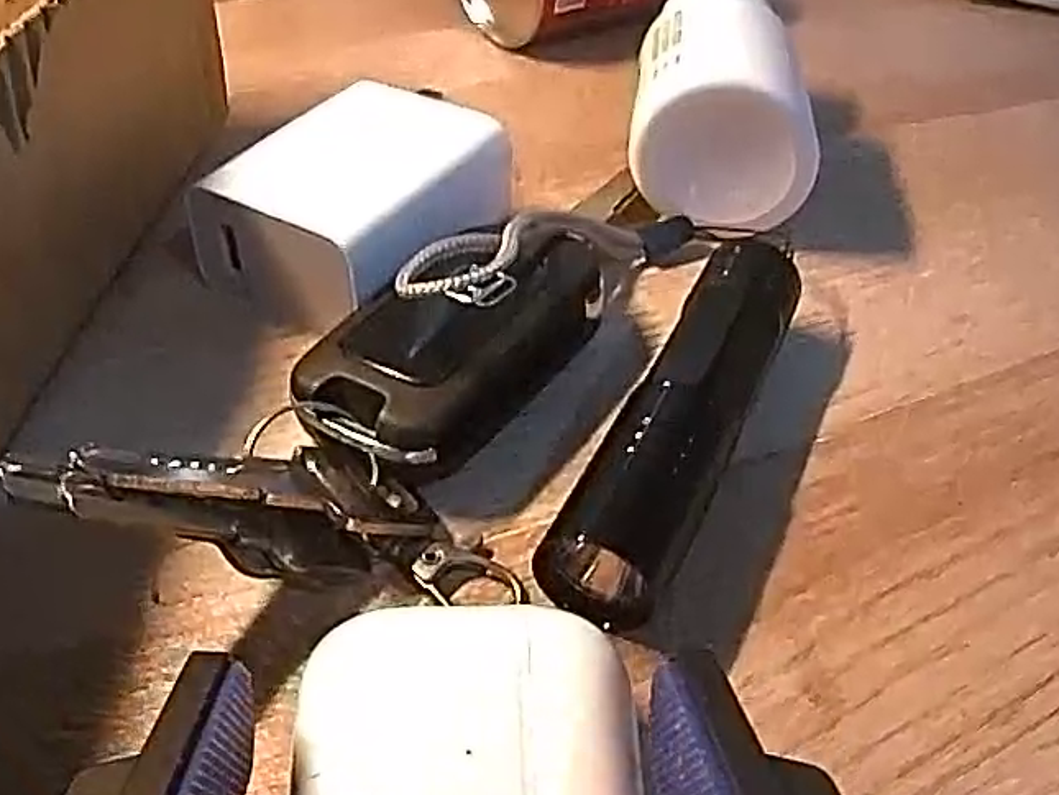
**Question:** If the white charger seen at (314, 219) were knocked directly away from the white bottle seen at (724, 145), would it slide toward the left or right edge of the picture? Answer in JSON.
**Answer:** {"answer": "left"}

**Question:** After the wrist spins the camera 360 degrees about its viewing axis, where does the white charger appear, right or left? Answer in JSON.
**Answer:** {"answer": "left"}

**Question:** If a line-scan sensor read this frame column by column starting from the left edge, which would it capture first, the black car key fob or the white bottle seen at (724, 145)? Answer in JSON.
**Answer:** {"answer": "the black car key fob"}

